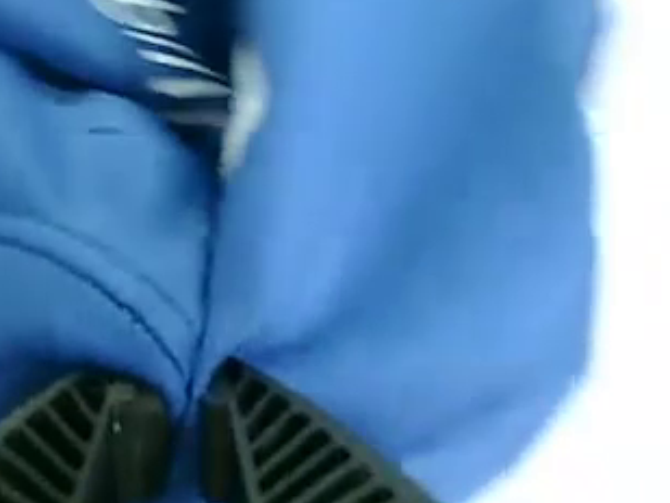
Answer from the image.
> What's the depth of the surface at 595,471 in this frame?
That's 9.8 inches.
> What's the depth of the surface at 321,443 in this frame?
That's 4.4 inches.
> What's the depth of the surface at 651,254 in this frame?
That's 9.5 inches.
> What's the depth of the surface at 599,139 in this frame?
That's 9.4 inches.
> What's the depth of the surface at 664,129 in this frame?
That's 9.4 inches.
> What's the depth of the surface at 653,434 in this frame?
That's 9.7 inches.
